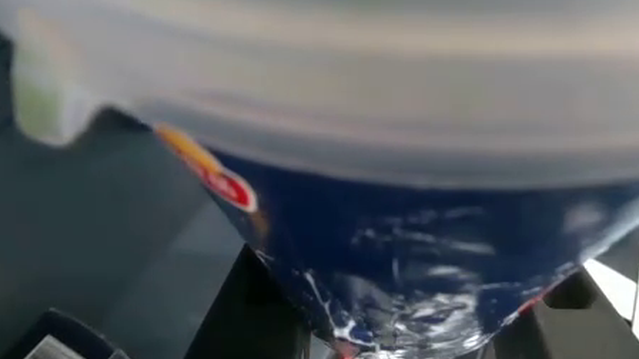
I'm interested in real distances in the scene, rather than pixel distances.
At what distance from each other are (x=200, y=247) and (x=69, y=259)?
3.16 inches

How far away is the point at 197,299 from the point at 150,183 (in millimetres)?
97

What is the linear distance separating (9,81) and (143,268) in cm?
16.3

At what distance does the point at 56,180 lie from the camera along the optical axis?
345 millimetres

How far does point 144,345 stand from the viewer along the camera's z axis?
0.962 feet

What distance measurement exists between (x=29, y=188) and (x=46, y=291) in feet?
0.25

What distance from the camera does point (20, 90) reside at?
35.6 centimetres

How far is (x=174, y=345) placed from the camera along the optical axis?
29.7cm

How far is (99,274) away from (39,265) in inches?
1.39

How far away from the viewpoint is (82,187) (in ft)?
1.13

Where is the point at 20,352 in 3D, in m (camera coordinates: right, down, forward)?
(-0.113, 0.066, 0.189)

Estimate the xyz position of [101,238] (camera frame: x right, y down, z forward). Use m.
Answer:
(-0.143, 0.040, 0.327)

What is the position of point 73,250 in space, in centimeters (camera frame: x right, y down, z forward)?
(-15.8, 4.6, 31.9)

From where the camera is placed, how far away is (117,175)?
0.35 metres

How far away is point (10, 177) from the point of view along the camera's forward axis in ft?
1.12

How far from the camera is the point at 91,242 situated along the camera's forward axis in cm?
32.4

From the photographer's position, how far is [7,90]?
0.35 metres
